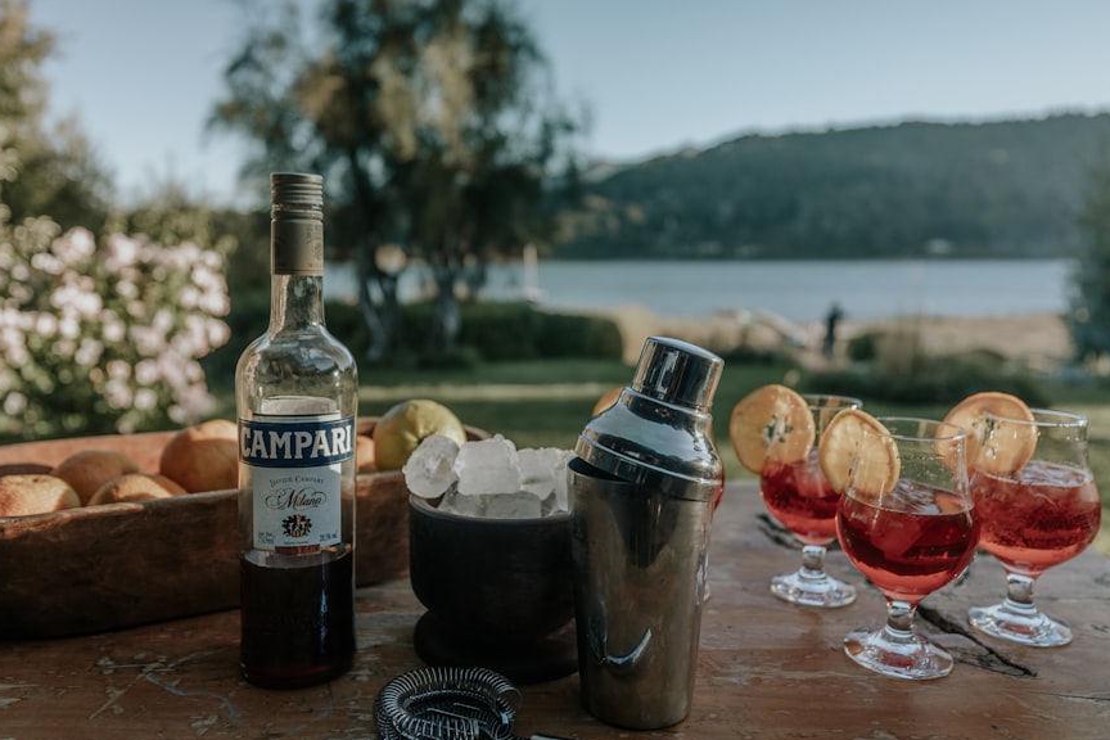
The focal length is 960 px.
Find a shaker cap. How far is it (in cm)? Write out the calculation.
Pixel: (662, 423)
Opposite edges: (643, 483), (686, 343)
Apparent size = √((686 - 643)² + (483 - 343)²) = 146 px
Physical size ≈ 8.0 cm
Depth = focal length × physical size / apparent size = 960 × 8.0 / 146 = 52.6 cm
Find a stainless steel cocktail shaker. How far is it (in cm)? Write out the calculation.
Pixel: (645, 538)
Opposite edges: (630, 727), (664, 338)
Apparent size = √((664 - 630)² + (727 - 338)²) = 390 px
Physical size ≈ 21.3 cm
Depth = focal length × physical size / apparent size = 960 × 21.3 / 390 = 52.4 cm
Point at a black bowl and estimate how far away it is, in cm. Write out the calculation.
Pixel: (492, 573)
Opposite edges: (410, 549), (573, 599)
Apparent size = √((573 - 410)² + (599 - 549)²) = 170 px
Physical size ≈ 10.1 cm
Depth = focal length × physical size / apparent size = 960 × 10.1 / 170 = 57.0 cm
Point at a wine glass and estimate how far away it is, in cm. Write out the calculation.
Pixel: (907, 533)
Opposite edges: (899, 677), (912, 418)
Apparent size = √((912 - 899)² + (677 - 418)²) = 259 px
Physical size ≈ 16.1 cm
Depth = focal length × physical size / apparent size = 960 × 16.1 / 259 = 59.7 cm
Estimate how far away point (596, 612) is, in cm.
53.5
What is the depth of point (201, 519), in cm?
63.6
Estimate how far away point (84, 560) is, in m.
0.61
